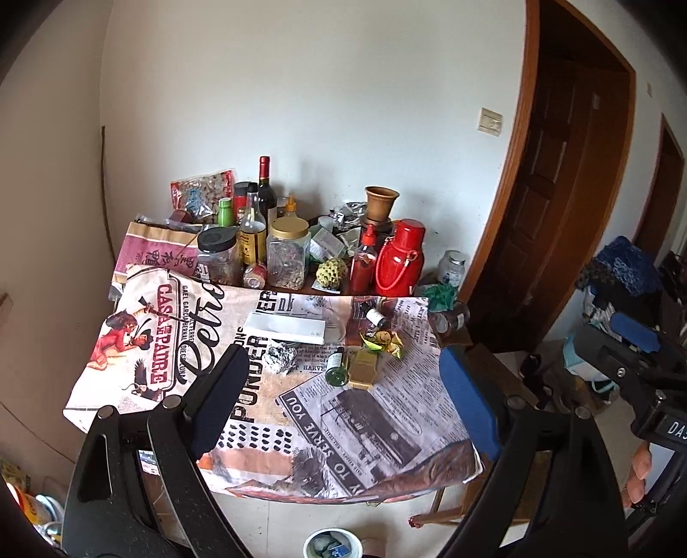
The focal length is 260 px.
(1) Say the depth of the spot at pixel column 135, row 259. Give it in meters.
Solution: 0.533 m
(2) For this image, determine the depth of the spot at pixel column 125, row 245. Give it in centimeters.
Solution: 52.5 cm
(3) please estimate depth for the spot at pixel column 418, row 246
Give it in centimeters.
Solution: 55.2 cm
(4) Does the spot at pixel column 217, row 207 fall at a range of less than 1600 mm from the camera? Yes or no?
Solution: yes
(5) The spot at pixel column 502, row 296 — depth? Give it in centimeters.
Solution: 170.6 cm
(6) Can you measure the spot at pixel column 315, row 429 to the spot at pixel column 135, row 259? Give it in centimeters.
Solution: 60.0 cm
